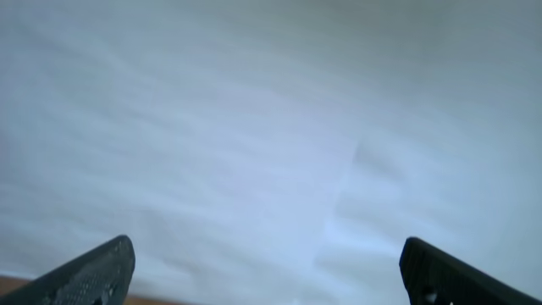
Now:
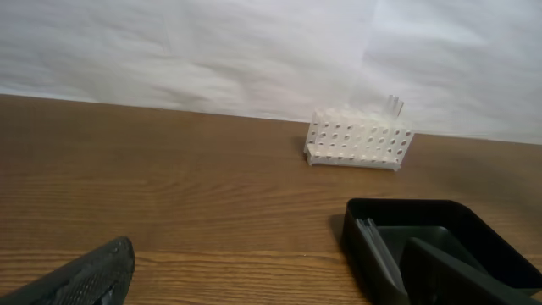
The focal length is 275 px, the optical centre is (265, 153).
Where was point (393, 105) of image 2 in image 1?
out of view
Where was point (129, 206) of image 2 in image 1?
out of view
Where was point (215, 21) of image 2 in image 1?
[174, 223]
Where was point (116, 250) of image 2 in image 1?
on the gripper
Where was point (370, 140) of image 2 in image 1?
out of view
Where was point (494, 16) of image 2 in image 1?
[430, 240]
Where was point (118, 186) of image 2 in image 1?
out of view
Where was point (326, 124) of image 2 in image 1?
out of view
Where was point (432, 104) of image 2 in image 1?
out of view
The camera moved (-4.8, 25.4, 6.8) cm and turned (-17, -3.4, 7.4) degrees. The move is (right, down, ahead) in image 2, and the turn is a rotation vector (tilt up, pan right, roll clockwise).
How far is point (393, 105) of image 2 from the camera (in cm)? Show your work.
In image 1: out of view, so can't triangulate
Estimated depth ≈ 51.5 cm
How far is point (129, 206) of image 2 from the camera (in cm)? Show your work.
In image 1: out of view, so can't triangulate
Estimated depth ≈ 34.9 cm
